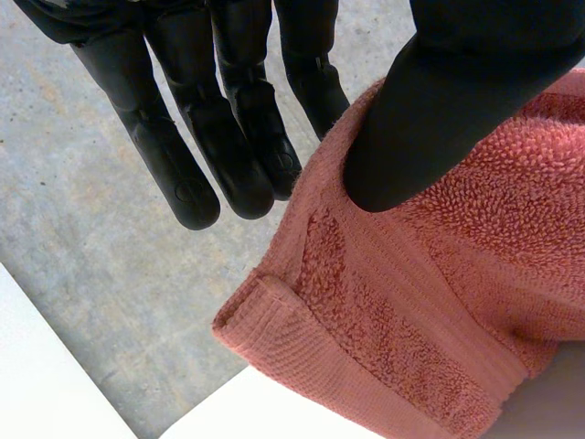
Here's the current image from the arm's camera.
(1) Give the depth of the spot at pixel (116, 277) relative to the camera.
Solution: 62.2 centimeters
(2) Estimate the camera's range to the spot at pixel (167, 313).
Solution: 63.5 centimeters
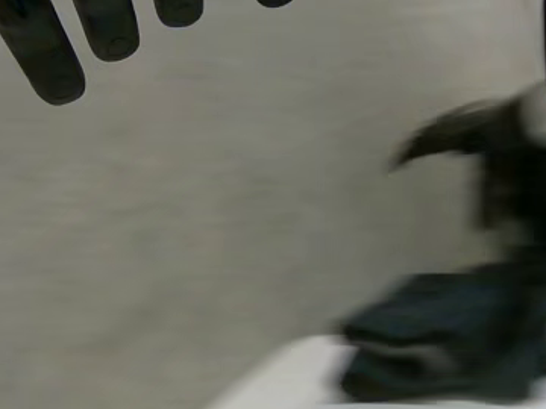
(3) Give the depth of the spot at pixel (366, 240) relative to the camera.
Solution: 119.8 centimeters
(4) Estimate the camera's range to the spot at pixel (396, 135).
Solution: 138.2 centimeters
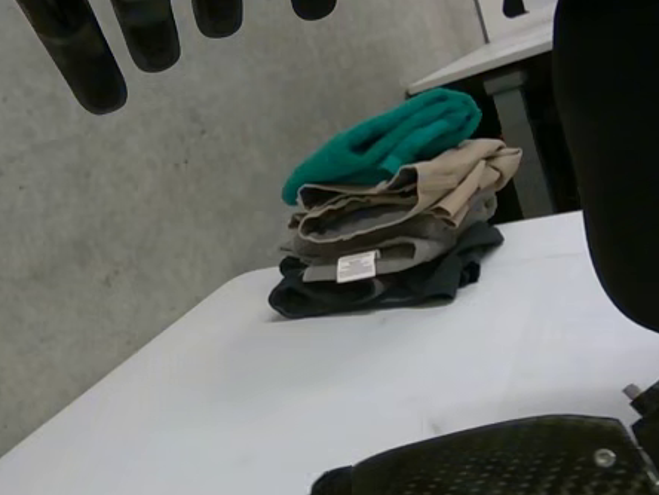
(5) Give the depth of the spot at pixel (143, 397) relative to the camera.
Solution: 64.9 centimeters
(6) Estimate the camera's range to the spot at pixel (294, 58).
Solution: 126.9 centimeters
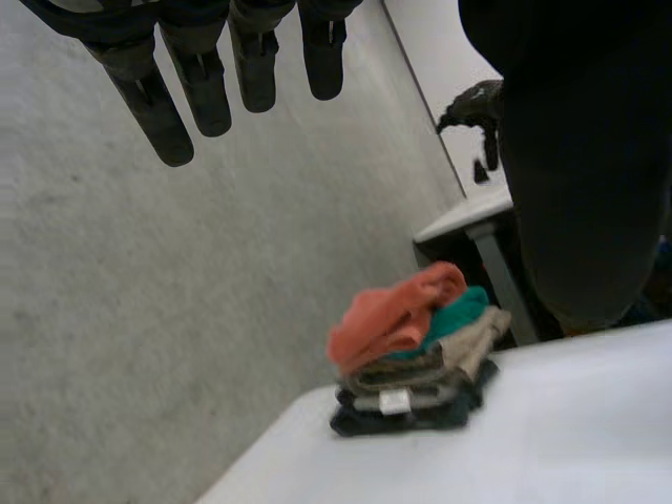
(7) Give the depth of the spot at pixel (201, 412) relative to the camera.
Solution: 76.3 centimeters
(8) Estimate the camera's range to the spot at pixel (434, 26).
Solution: 238.2 centimeters
